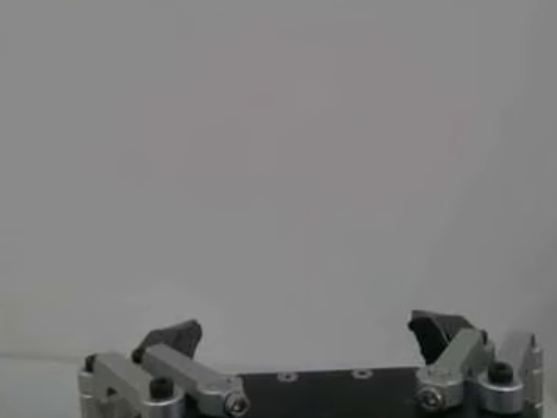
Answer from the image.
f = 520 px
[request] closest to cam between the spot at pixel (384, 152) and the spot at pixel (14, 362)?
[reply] the spot at pixel (384, 152)
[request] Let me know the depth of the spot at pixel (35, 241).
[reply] ~58.7cm
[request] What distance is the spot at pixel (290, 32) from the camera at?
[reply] ~51.3cm
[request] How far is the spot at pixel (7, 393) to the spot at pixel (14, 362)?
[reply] ~6.6cm
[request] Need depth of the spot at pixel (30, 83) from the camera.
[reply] ~55.2cm
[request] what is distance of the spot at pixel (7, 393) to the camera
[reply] ~55.1cm
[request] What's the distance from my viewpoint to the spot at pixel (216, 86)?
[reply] ~53.2cm
